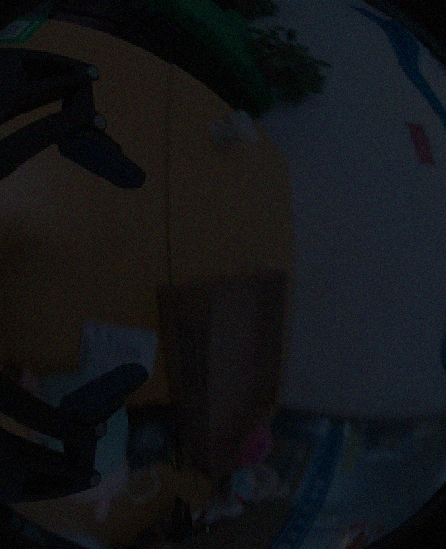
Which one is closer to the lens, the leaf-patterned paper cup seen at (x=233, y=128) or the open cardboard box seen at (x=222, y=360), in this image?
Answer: the leaf-patterned paper cup
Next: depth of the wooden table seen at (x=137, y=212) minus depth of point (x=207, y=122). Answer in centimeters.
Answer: approximately -10.1 centimetres
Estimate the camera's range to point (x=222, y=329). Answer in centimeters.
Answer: approximately 40.4 centimetres
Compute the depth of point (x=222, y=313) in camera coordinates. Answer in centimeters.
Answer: approximately 40.4 centimetres
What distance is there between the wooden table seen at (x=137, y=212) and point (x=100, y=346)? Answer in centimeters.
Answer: approximately 16.1 centimetres
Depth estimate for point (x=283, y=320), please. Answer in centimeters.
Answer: approximately 51.4 centimetres
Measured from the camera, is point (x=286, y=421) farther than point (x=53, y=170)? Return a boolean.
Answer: true
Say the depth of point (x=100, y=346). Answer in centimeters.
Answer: approximately 19.1 centimetres
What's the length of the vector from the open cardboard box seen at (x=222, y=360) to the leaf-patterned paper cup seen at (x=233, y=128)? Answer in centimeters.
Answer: approximately 46.0 centimetres
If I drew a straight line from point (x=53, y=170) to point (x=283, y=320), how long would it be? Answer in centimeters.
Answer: approximately 55.1 centimetres
